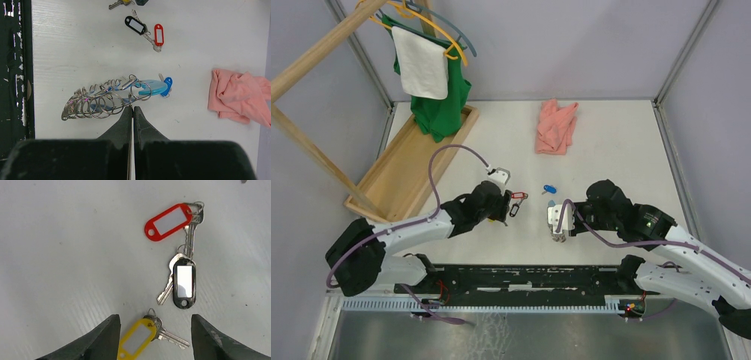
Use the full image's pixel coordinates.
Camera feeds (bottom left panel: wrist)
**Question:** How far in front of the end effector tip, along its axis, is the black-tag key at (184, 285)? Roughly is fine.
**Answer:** Approximately 6 centimetres

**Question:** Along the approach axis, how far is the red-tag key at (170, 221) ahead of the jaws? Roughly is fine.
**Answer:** Approximately 10 centimetres

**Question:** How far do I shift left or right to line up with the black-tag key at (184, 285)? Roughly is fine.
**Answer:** Right: 3 centimetres

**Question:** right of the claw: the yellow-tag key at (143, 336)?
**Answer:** No

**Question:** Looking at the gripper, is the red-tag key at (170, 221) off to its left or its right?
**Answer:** Right

